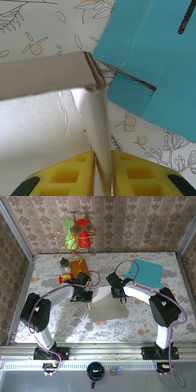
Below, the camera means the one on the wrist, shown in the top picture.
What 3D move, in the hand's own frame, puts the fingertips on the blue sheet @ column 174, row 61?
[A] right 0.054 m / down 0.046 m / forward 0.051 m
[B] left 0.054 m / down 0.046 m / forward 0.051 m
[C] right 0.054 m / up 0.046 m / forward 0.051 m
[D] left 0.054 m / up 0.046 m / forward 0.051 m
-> [C] right 0.054 m / up 0.046 m / forward 0.051 m
